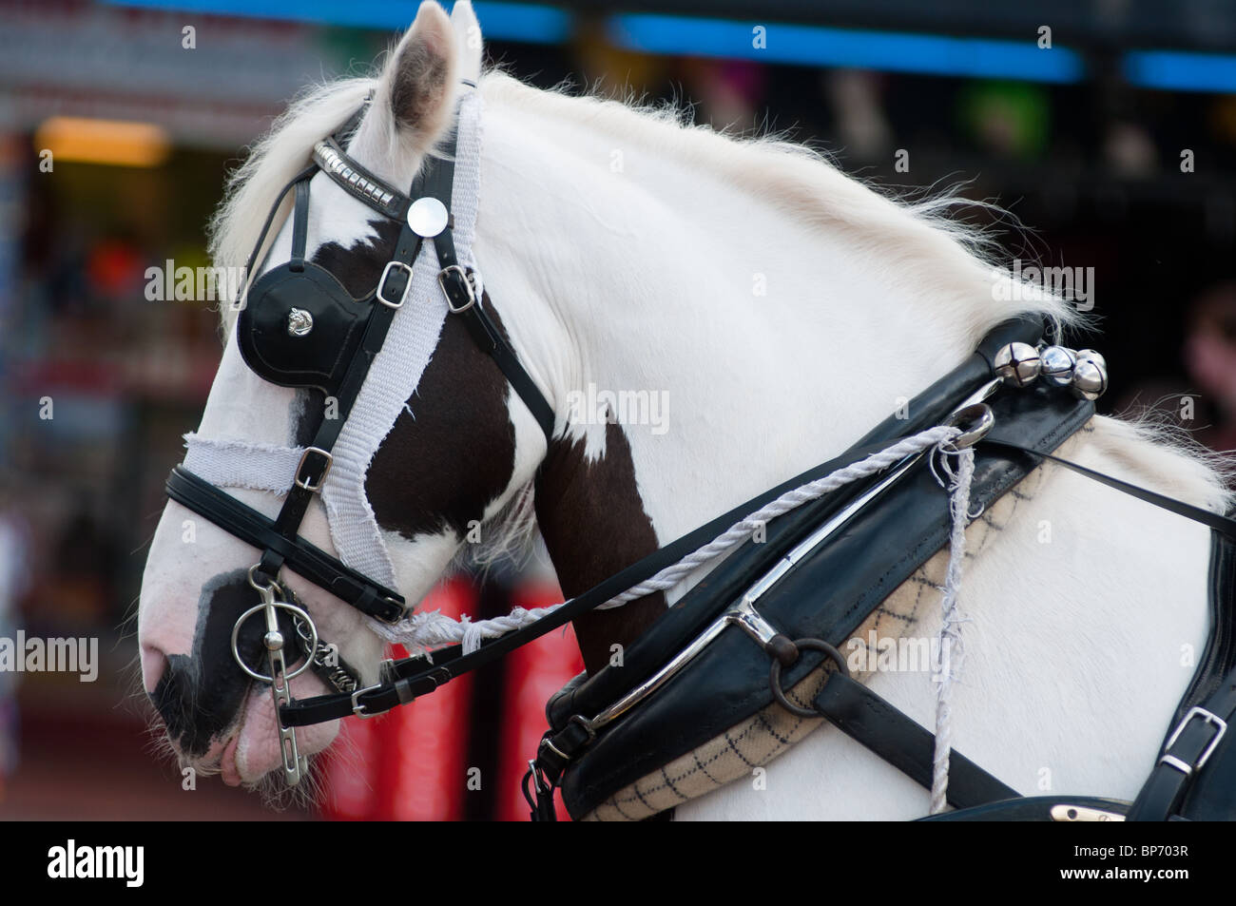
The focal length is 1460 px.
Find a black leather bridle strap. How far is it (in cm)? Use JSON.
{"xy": [576, 606], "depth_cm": 120.6}
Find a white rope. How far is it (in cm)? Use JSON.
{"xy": [671, 573], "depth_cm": 118.3}
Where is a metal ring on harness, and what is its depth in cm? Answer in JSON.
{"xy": [259, 609], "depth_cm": 119.7}
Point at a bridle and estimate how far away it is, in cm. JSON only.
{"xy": [335, 365], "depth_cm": 118.3}
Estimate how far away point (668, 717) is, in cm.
113.2
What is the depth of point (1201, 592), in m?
1.180
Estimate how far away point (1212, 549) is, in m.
1.210
